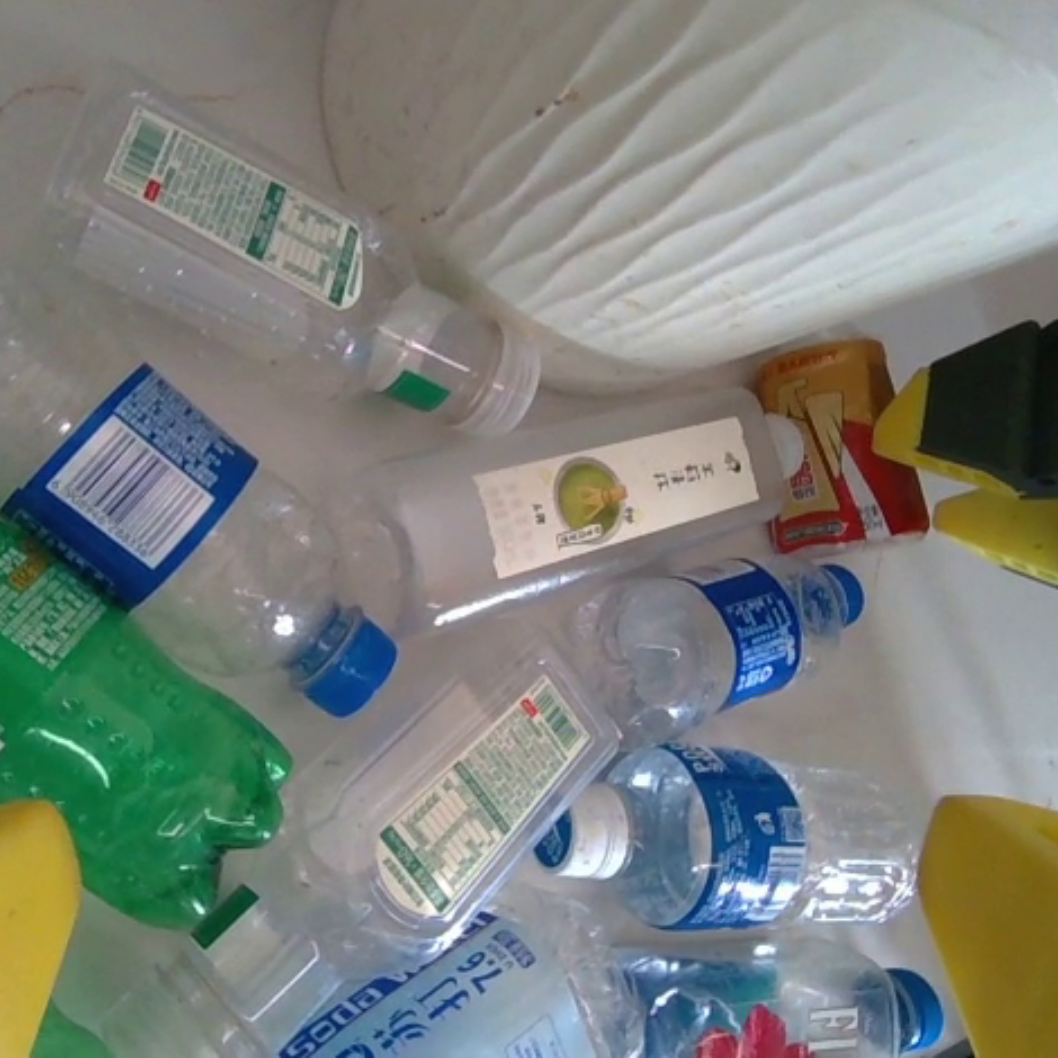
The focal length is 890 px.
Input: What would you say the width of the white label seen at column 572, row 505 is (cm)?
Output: roughly 3.3 centimetres
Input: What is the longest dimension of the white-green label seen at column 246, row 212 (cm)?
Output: 7.3 centimetres end to end.
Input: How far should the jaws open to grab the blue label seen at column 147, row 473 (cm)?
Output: About 5.1 centimetres, judging by the image.
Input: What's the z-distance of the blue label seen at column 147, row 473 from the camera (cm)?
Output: It's roughly 22.3 centimetres from the lens.
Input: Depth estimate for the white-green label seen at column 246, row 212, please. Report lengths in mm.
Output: Estimated at 246 millimetres.
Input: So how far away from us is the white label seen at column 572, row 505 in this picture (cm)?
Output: The camera is 28.9 centimetres from the white label seen at column 572, row 505.
